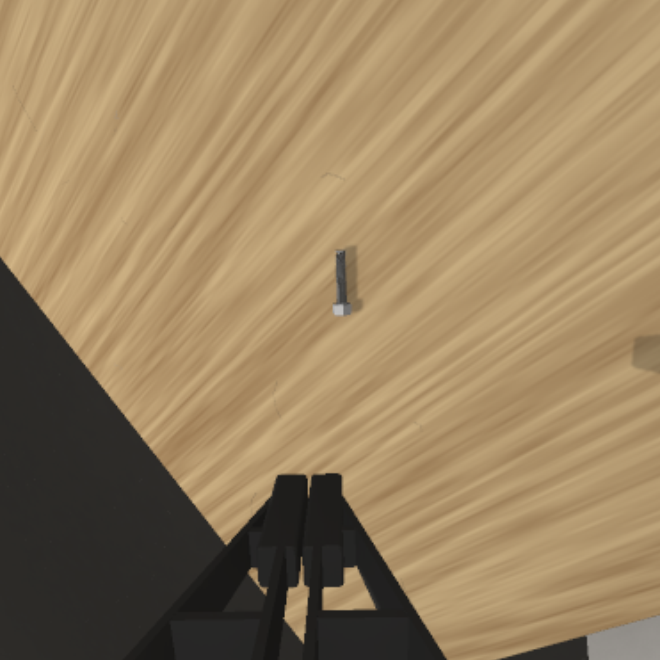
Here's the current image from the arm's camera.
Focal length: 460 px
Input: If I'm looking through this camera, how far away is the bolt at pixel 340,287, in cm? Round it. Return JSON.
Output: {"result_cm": 21}
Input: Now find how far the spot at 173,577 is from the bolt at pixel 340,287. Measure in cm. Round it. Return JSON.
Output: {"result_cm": 153}
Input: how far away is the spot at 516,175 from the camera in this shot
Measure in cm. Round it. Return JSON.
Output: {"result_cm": 18}
